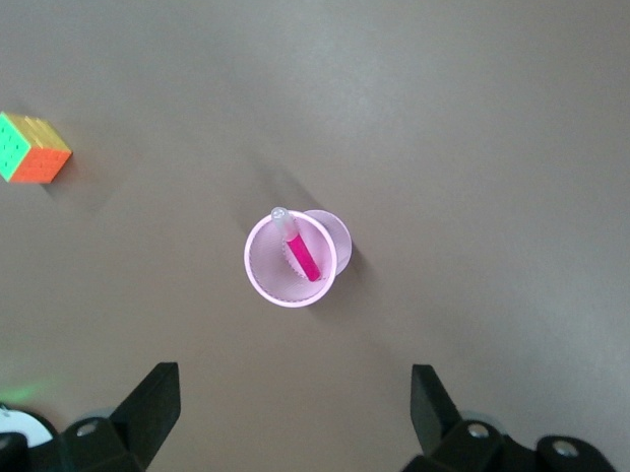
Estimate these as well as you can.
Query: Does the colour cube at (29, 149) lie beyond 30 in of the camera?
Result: No
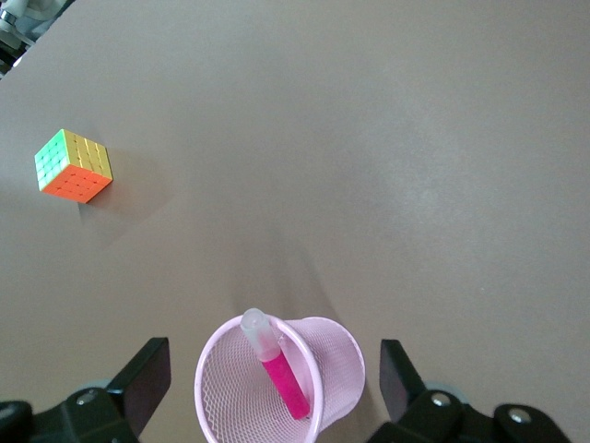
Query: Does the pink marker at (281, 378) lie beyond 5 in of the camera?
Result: Yes
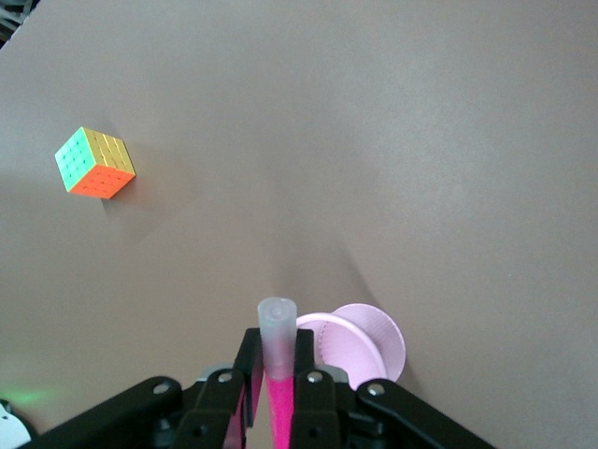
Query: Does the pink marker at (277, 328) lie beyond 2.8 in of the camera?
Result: Yes
